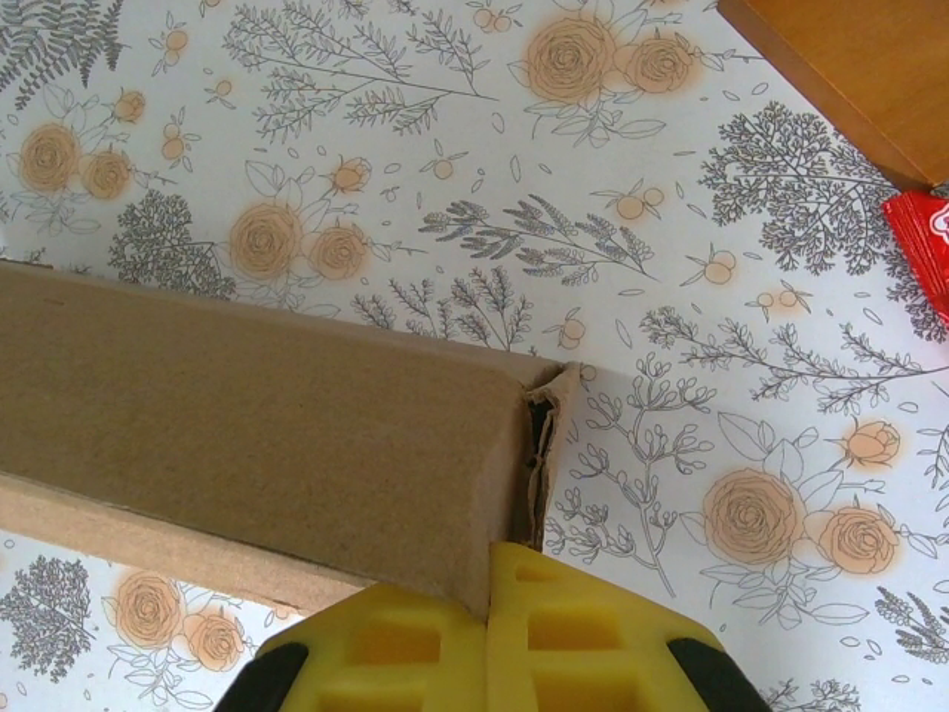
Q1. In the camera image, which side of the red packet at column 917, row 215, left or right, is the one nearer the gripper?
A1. Left

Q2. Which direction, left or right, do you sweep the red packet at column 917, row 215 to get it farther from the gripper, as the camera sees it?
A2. Right

